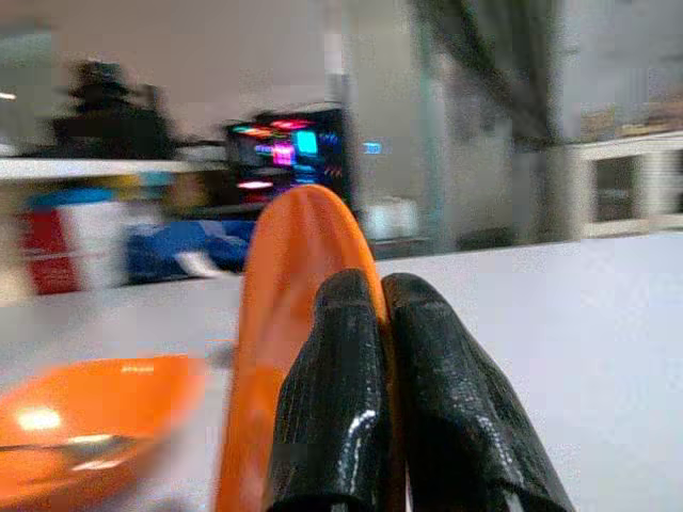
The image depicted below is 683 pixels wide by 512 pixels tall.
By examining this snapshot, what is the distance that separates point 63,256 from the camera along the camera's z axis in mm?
962

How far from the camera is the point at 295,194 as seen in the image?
16.8 centimetres

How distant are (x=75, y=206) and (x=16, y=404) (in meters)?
0.71

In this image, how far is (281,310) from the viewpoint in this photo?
0.614ft

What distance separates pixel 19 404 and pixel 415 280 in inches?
16.40

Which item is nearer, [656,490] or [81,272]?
[656,490]

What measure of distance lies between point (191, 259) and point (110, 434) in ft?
2.20

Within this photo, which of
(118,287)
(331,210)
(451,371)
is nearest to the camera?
(451,371)

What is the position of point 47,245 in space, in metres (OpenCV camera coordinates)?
(-0.657, -0.010, 0.960)

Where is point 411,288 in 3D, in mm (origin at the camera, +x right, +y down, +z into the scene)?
(14, 7, 85)

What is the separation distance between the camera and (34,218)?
94.9 cm

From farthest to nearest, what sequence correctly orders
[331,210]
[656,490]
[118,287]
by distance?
[118,287] → [656,490] → [331,210]

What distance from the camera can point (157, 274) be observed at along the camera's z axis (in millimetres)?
1030

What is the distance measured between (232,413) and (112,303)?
2.419 feet

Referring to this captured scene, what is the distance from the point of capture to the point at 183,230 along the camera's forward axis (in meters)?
1.03

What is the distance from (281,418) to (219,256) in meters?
1.01

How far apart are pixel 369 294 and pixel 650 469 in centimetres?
31.5

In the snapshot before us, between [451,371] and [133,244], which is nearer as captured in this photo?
[451,371]

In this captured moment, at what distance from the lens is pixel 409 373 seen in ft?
0.22

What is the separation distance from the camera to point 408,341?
0.07 meters

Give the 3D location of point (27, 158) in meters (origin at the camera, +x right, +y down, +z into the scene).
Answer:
(-0.650, -0.190, 0.890)

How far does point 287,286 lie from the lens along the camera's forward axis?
0.595 ft
